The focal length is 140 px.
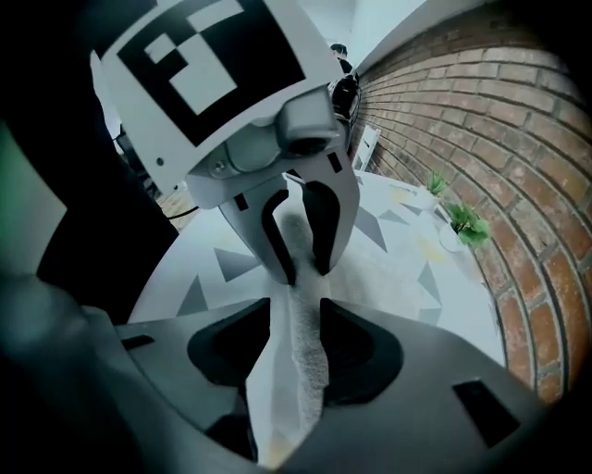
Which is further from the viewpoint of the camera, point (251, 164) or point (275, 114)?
point (251, 164)

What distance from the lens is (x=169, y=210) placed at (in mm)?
1283

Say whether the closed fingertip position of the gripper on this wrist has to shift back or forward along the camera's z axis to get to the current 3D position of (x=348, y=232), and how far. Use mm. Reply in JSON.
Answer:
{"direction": "forward", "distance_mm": 21}

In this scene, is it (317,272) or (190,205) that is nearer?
(317,272)

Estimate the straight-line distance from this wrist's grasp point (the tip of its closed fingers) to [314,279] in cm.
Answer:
3.8

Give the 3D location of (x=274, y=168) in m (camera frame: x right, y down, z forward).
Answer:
(-0.017, -0.048, 0.096)

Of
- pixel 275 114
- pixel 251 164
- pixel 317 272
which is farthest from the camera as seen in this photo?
pixel 317 272

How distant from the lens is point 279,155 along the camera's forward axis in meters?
0.09

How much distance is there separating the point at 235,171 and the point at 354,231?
7.70 inches

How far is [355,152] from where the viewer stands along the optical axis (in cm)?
131.9

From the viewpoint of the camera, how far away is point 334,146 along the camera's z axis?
9.6cm

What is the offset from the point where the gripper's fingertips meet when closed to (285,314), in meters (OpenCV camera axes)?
(-0.005, 0.030, 0.026)

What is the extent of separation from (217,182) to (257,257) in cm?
6.9

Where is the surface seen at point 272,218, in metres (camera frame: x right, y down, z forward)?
(-0.020, -0.013, 0.114)

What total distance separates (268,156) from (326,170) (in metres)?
0.05

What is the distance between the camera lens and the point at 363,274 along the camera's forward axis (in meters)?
0.17

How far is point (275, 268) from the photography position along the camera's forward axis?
0.13 meters

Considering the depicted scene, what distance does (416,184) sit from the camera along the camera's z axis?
1.421 feet

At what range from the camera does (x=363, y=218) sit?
9.59 inches

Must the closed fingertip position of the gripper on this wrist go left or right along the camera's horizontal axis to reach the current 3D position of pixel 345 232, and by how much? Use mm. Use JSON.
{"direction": "right", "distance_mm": 52}

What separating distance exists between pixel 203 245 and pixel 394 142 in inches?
36.73

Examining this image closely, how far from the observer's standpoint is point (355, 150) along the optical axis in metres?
1.32

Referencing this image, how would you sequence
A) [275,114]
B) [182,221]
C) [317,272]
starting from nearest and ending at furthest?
[275,114] < [317,272] < [182,221]

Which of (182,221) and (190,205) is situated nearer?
(182,221)

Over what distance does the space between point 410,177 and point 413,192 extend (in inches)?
7.83

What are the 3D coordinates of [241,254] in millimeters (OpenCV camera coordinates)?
(-73, 26, 178)

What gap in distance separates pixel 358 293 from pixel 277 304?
0.10 meters
